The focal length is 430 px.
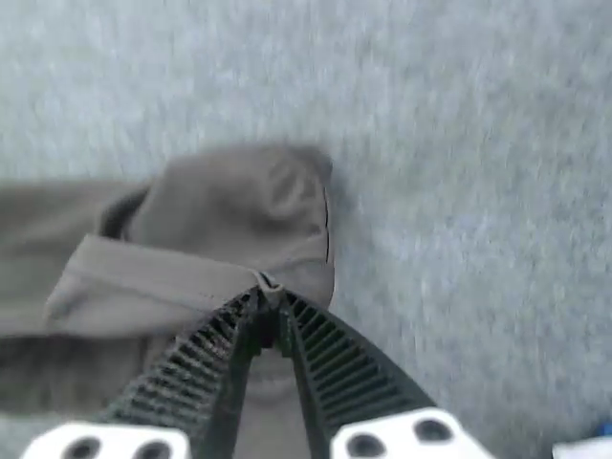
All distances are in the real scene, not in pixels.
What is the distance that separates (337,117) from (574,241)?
164 mm

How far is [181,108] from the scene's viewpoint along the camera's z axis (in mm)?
278

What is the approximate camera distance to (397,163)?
0.27m

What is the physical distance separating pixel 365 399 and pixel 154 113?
24.4 centimetres

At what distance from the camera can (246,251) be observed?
23.8 cm

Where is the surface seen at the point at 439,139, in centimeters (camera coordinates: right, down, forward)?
(8.6, -5.2, 26.8)

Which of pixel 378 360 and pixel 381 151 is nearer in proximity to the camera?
pixel 378 360

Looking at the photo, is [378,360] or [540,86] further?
[540,86]

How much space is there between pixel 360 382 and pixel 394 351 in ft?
0.64

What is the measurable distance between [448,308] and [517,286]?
44 millimetres

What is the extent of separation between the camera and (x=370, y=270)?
0.27m

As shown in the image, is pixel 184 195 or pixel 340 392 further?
pixel 184 195

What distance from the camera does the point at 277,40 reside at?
0.27 meters

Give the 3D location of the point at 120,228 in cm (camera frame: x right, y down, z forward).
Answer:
(-10.2, 0.2, 24.7)

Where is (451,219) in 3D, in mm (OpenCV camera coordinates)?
(94, -3, 269)

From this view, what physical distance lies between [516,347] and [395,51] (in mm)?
199

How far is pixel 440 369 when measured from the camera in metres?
0.28

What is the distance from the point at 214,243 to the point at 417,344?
142 millimetres

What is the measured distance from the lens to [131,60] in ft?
0.91

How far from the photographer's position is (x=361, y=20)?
0.880ft

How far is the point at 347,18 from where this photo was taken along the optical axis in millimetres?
269
